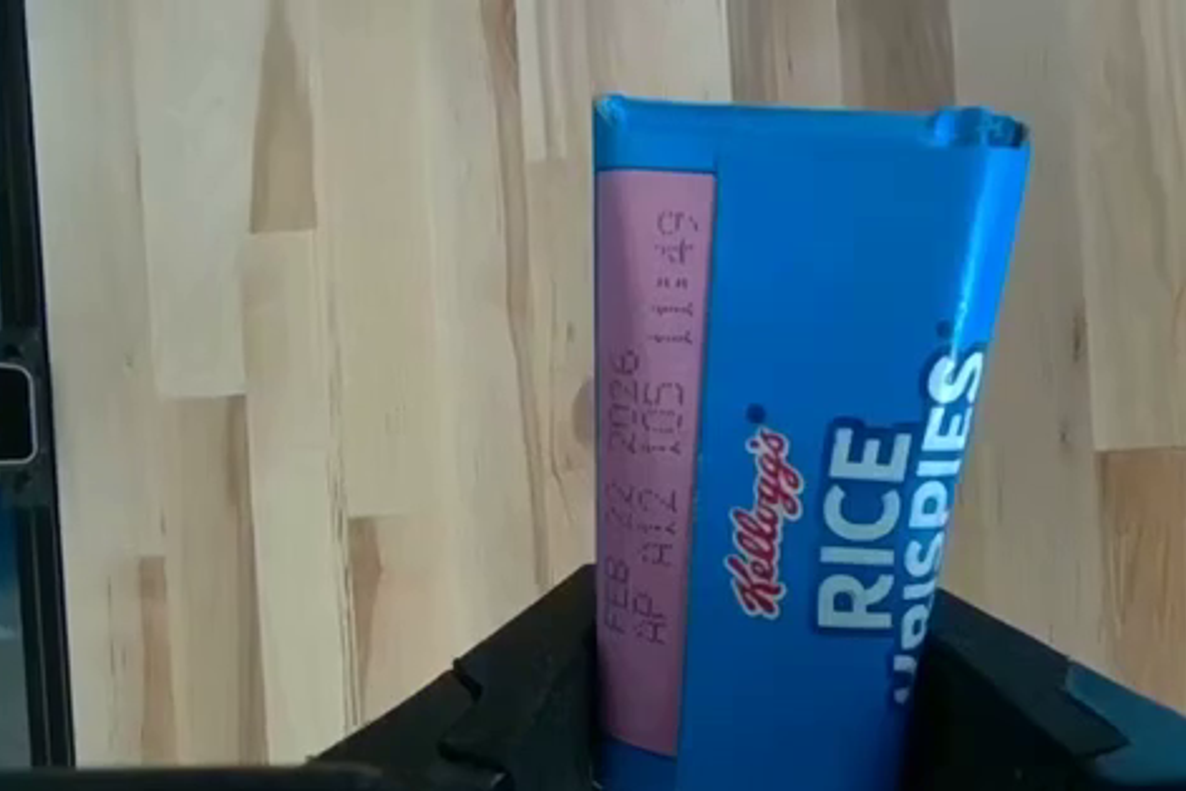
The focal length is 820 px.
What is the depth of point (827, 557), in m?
0.077
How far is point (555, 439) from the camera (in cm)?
34.4
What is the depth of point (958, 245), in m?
0.072
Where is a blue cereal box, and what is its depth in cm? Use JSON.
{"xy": [807, 227], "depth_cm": 7.2}
